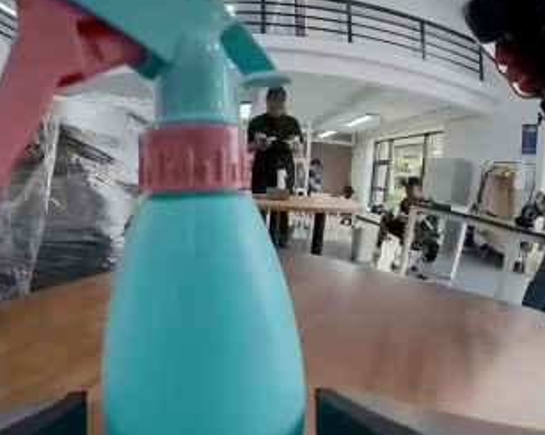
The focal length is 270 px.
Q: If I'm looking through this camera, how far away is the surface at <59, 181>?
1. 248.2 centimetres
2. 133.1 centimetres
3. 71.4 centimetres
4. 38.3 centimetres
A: 4
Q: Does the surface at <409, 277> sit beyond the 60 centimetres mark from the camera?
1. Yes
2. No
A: 2
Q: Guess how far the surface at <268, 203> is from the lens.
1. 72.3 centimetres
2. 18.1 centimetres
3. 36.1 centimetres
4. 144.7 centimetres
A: 4
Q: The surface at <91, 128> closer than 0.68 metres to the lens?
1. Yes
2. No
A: 1
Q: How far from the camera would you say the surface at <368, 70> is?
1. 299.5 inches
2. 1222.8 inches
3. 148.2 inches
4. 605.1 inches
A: 3
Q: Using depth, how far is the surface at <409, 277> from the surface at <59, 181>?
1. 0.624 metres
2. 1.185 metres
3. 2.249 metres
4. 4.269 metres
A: 1
